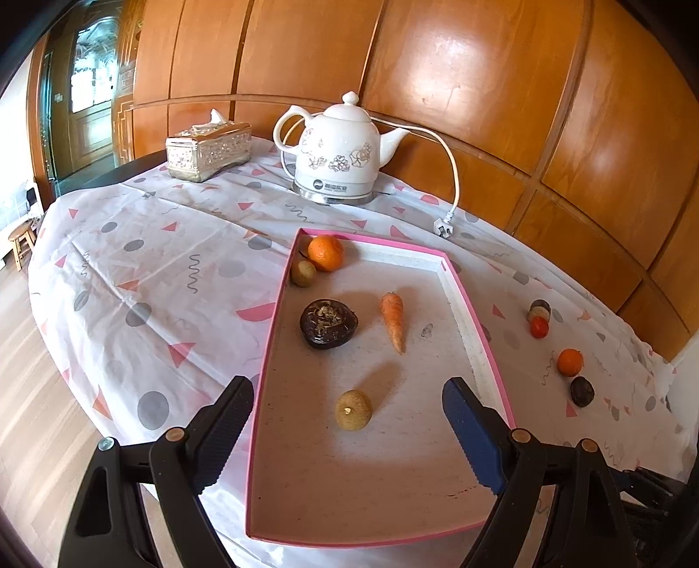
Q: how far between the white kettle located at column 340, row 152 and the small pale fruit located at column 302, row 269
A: roughly 23.4cm
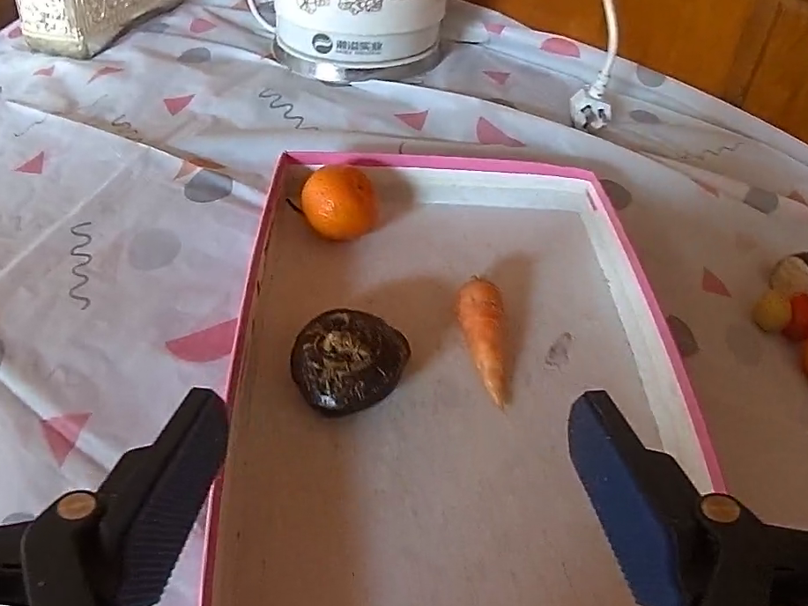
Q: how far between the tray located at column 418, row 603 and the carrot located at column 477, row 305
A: roughly 13.0cm
